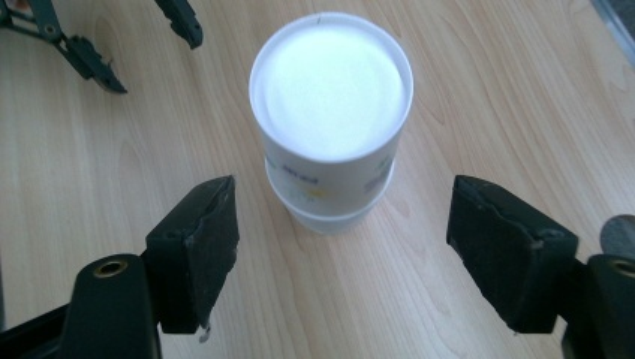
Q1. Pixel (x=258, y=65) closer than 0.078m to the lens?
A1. no

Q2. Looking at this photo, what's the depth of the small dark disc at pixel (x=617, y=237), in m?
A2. It's roughly 0.267m from the lens.

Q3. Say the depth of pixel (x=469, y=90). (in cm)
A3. About 30.2cm.

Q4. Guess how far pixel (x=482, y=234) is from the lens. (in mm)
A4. It's roughly 81mm from the lens.

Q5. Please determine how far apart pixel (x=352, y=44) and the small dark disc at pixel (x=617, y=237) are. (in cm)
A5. 29.5cm

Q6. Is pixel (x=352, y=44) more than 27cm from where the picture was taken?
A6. no

